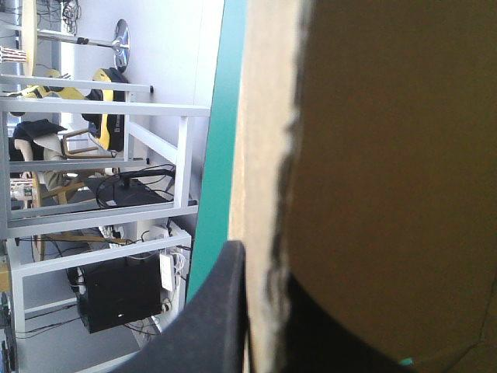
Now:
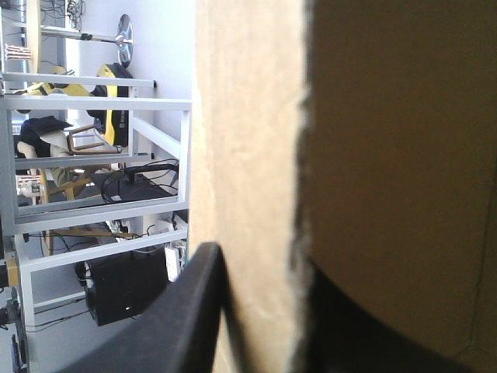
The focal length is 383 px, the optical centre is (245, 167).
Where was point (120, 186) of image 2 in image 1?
[115, 190]
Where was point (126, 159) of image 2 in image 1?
[121, 164]
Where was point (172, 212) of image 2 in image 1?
[167, 218]
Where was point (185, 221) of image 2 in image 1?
[181, 227]
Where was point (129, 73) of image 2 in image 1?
[125, 78]
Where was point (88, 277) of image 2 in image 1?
[80, 282]
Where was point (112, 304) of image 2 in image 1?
[105, 311]
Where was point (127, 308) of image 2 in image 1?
[120, 315]
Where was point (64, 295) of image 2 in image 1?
[55, 301]
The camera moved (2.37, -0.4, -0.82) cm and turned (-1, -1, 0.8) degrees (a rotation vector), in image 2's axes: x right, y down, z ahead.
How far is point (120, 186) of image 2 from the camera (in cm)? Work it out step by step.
In image 1: (115, 190)
Lens distortion: small
Without the rotation = (115, 190) rotated by (1, 1, -0.8) degrees = (123, 185)
Shift in x = 123 − 120 = 3 px, too small to triangulate
Estimated depth ≈ 275.6 cm
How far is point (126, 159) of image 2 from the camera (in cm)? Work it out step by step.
In image 1: (121, 164)
Lens distortion: small
Without the rotation = (121, 164) rotated by (1, 1, -0.8) degrees = (128, 159)
Shift in x = 128 − 126 = 2 px, too small to triangulate
Estimated depth ≈ 344.8 cm
